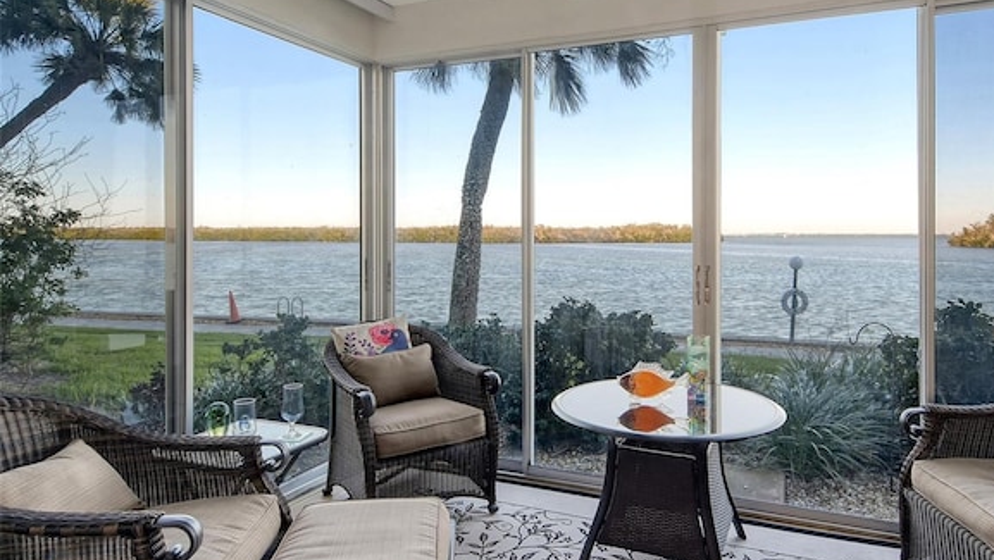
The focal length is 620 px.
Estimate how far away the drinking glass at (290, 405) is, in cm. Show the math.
Edges: (292, 382), (292, 436)
Actual size ≈ 25.7 cm
Size in the image = 436 - 382 = 54 px
Depth = focal length * actual size / size in the image = 620 * 25.7 / 54 = 295.1 cm
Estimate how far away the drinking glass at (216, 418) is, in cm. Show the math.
Edges: (217, 400), (217, 436)
Actual size ≈ 15.4 cm
Size in the image = 436 - 400 = 36 px
Depth = focal length * actual size / size in the image = 620 * 15.4 / 36 = 265.2 cm
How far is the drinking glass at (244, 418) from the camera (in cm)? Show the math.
Edges: (244, 397), (244, 435)
Actual size ≈ 17.0 cm
Size in the image = 435 - 397 = 38 px
Depth = focal length * actual size / size in the image = 620 * 17.0 / 38 = 277.4 cm
